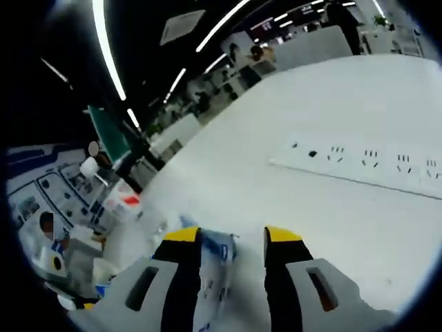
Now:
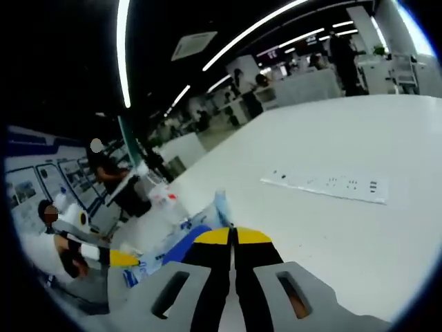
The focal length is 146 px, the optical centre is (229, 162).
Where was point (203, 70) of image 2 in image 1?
[196, 51]
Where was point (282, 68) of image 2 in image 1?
[278, 38]
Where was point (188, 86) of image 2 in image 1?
[184, 69]
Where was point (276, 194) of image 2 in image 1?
[310, 190]
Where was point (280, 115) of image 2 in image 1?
[287, 76]
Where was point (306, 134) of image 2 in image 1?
[331, 88]
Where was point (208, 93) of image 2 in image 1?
[206, 74]
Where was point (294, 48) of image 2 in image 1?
[290, 21]
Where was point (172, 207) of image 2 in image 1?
[134, 216]
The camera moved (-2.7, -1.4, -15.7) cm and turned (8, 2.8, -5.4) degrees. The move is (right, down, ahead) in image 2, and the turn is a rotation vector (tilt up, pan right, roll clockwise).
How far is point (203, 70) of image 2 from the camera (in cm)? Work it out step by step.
Same point in image 1: (196, 51)
Lens distortion: too large to triangulate
Depth ≈ 401.5 cm
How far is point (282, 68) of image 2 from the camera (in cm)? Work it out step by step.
Same point in image 1: (278, 38)
Lens distortion: too large to triangulate
Depth ≈ 271.2 cm
